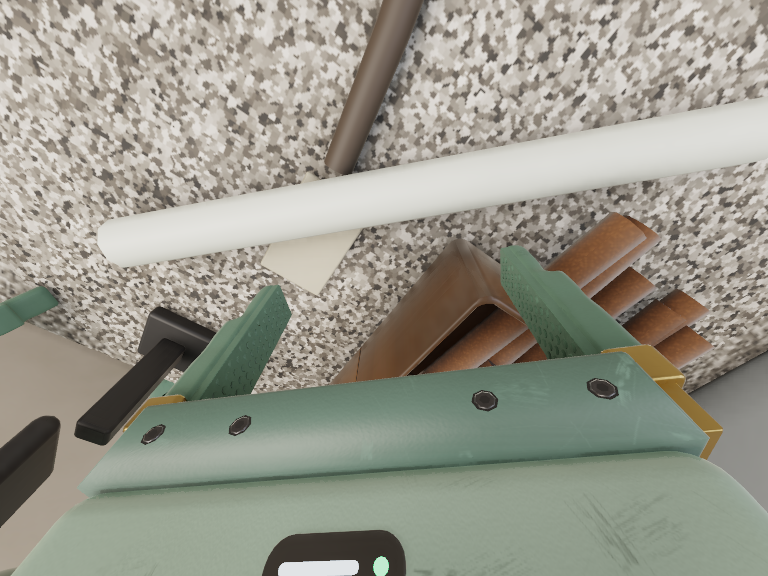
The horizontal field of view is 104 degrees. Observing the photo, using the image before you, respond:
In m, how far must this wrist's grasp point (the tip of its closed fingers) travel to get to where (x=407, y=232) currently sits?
0.093

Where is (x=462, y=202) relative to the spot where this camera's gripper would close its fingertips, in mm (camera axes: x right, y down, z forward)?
(46, -51, 32)

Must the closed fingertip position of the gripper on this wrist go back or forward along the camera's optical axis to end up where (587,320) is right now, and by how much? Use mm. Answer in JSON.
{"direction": "back", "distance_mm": 66}

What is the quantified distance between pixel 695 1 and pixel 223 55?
10.56 inches

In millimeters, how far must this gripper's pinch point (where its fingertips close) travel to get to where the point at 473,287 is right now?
51

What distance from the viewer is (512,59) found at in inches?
6.99

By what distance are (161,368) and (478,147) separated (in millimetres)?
309

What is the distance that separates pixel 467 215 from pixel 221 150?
7.20 inches

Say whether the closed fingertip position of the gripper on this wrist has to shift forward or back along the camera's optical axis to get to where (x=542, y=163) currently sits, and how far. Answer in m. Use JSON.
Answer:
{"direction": "forward", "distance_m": 0.019}

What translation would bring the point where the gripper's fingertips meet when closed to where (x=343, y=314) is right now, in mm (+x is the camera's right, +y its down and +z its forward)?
(-40, 27, 124)

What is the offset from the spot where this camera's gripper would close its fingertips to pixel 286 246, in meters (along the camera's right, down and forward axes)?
(-0.081, -0.031, 0.087)

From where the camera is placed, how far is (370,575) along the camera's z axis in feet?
0.121

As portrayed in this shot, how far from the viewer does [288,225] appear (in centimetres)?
19.2

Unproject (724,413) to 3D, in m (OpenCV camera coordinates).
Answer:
(0.317, 0.117, 0.278)

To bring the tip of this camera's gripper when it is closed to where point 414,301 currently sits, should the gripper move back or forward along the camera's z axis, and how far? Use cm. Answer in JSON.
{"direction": "forward", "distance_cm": 7.9}

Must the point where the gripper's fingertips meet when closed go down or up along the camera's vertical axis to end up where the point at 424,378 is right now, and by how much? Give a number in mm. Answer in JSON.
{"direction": "down", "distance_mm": 22}

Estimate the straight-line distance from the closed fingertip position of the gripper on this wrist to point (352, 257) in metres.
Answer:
0.101

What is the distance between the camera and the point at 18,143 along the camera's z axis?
21.2cm

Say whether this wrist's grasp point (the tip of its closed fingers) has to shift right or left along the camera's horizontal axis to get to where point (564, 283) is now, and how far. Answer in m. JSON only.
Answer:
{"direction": "right", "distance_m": 0.061}

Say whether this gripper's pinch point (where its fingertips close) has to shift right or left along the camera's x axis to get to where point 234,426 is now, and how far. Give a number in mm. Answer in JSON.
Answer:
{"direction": "left", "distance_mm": 34}
